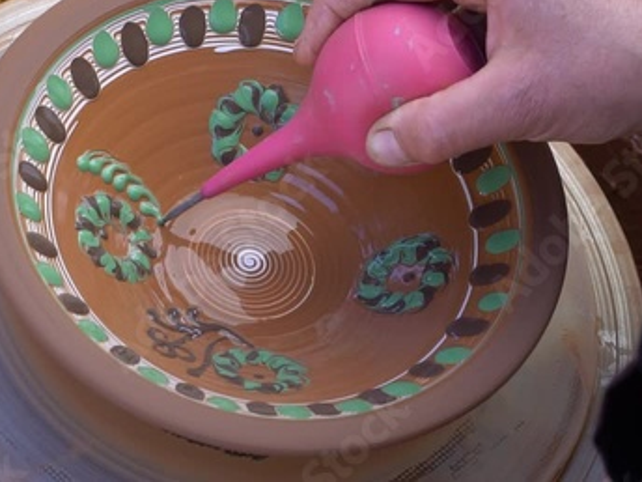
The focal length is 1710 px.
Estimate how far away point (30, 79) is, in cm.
67.1
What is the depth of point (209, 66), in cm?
73.9
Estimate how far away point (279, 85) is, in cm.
75.1
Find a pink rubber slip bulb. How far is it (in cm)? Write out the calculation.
Location: (357, 92)
Endpoints: (159, 223), (458, 21)
Size in pixels = √((458 - 159)² + (223 - 21)²) = 361 px
True size ≈ 14.0 cm
Distance = focal length × true size / size in pixels = 1710 × 14.0 / 361 = 66.3 cm
